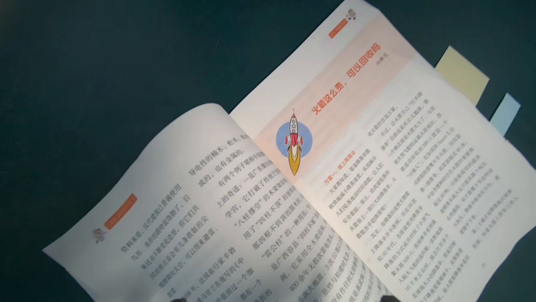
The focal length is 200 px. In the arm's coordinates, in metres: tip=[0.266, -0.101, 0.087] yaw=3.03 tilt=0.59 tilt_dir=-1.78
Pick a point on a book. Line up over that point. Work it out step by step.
Book: at (355, 191)
Going straight down, the gripper lands at: (281, 263)
Gap right in the picture ≈ 0.062 m
Gap up in the picture ≈ 0.047 m
Picture right, in the arm's axes = (cos(yaw), sin(yaw)) = (cos(3.03), sin(3.03)) = (-0.994, 0.111)
Picture up, in the arm's axes = (-sin(yaw), cos(yaw)) = (-0.111, -0.994)
Move = gap right × picture right + gap up × picture up = 0.062 × (-0.994, 0.111) + 0.047 × (-0.111, -0.994) = (-0.067, -0.040) m
Goal = tip + move = (0.266, -0.101) + (-0.067, -0.040) = (0.199, -0.141) m
Length of the move = √((-0.067)² + (-0.040)²) = 0.078 m
Lined up already (within 0.02 m)? 0.078 ≥ 0.02, so no
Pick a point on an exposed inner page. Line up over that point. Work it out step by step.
Exposed inner page: at (429, 193)
Going straight down, the gripper lands at: (281, 263)
Gap right in the picture ≈ 0.130 m
Gap up in the picture ≈ 0.045 m
Picture right, in the arm's axes = (cos(yaw), sin(yaw)) = (cos(3.03), sin(3.03)) = (-0.994, 0.111)
Picture up, in the arm's axes = (-sin(yaw), cos(yaw)) = (-0.111, -0.994)
Move = gap right × picture right + gap up × picture up = 0.130 × (-0.994, 0.111) + 0.045 × (-0.111, -0.994) = (-0.134, -0.030) m
Goal = tip + move = (0.266, -0.101) + (-0.134, -0.030) = (0.132, -0.131) m
Length of the move = √((-0.134)² + (-0.030)²) = 0.137 m
Lined up already (within 0.02 m)? 0.137 ≥ 0.02, so no
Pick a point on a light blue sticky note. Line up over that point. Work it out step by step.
Light blue sticky note: at (509, 107)
Going straight down, the gripper lands at: (281, 263)
Gap right in the picture ≈ 0.221 m
Gap up in the picture ≈ 0.123 m
Picture right, in the arm's axes = (cos(yaw), sin(yaw)) = (cos(3.03), sin(3.03)) = (-0.994, 0.111)
Picture up, in the arm's axes = (-sin(yaw), cos(yaw)) = (-0.111, -0.994)
Move = gap right × picture right + gap up × picture up = 0.221 × (-0.994, 0.111) + 0.123 × (-0.111, -0.994) = (-0.233, -0.098) m
Goal = tip + move = (0.266, -0.101) + (-0.233, -0.098) = (0.033, -0.199) m
Length of the move = √((-0.233)² + (-0.098)²) = 0.253 m
Lined up already (within 0.02 m)? 0.253 ≥ 0.02, so no
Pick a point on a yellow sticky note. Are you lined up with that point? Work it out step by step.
Yellow sticky note: at (455, 68)
Going straight down, the gripper lands at: (281, 263)
Gap right in the picture ≈ 0.167 m
Gap up in the picture ≈ 0.158 m
Picture right, in the arm's axes = (cos(yaw), sin(yaw)) = (cos(3.03), sin(3.03)) = (-0.994, 0.111)
Picture up, in the arm's axes = (-sin(yaw), cos(yaw)) = (-0.111, -0.994)
Move = gap right × picture right + gap up × picture up = 0.167 × (-0.994, 0.111) + 0.158 × (-0.111, -0.994) = (-0.184, -0.139) m
Goal = tip + move = (0.266, -0.101) + (-0.184, -0.139) = (0.082, -0.240) m
Length of the move = √((-0.184)² + (-0.139)²) = 0.231 m
Lined up (within 0.02 m)? 0.231 ≥ 0.02, so no
